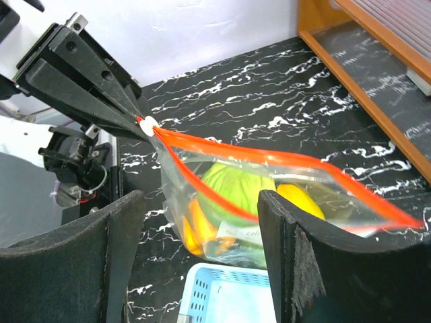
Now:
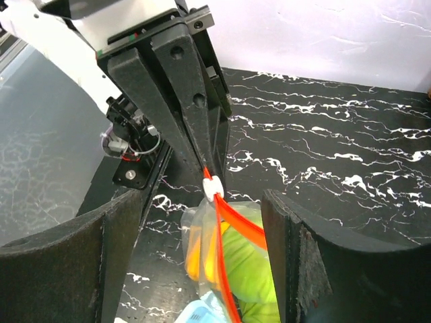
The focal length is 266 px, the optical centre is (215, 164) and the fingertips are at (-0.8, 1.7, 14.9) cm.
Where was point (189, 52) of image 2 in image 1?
[80, 43]
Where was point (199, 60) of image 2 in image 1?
[91, 48]
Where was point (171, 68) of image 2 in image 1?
[74, 60]
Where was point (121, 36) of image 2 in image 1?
[25, 58]
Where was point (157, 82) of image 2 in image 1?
[70, 76]
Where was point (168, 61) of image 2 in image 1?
[69, 56]
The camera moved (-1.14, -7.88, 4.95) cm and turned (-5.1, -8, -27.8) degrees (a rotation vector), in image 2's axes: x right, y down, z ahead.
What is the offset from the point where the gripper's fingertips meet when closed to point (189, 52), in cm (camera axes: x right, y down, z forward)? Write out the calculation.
Same point in image 1: (80, 43)
Lens distortion: small
Corrected for the turn = (80, 43) rotated by (5.1, 8, 27.8) degrees = (193, -22)
Shift in y = -22 − 52 = -74 px
Pixels from centre = -22 − 164 = -186 px
Depth = (focal length × move down − pixels from centre × move ahead) ÷ shift = (266 × (-7.88) − (-186) × 4.95) ÷ (-74) = (-2096.08 − (-920.7)) ÷ (-74) = -1175.38 ÷ (-74) = 15.9 cm
Right of the camera = (x − centre x) × depth ÷ focal length = (189 − 215) × 15.9 ÷ 266 = -1.6 cm
Down from the camera = (y − centre y) × depth ÷ focal length = (52 − 164) × 15.9 ÷ 266 = -6.7 cm
Offset = (right, down, depth) − fingertips = (-1.6, -6.7, 15.9) − (-0.8, 1.7, 14.9) = (-0.8, -8.4, 1.0) cm
Would closing now pinch that exact spot? no
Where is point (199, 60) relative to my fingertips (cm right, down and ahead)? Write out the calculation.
Same point in image 1: (91, 48)
Lens distortion: small
Corrected for the turn = (91, 48) rotated by (5.1, 8, 27.8) degrees = (201, -13)
Shift in y = -13 − 60 = -73 px
Pixels from centre = -13 − 164 = -177 px
Depth = (focal length × move down − pixels from centre × move ahead) ÷ shift = (266 × (-7.88) − (-177) × 4.95) ÷ (-73) = (-2096.08 − (-876.15)) ÷ (-73) = -1219.93 ÷ (-73) = 16.7 cm
Right of the camera = (x − centre x) × depth ÷ focal length = (199 − 215) × 16.7 ÷ 266 = -1.0 cm
Down from the camera = (y − centre y) × depth ÷ focal length = (60 − 164) × 16.7 ÷ 266 = -6.5 cm
Offset = (right, down, depth) − fingertips = (-1.0, -6.5, 16.7) − (-0.8, 1.7, 14.9) = (-0.2, -8.2, 1.8) cm
Would closing now pinch that exact spot? no
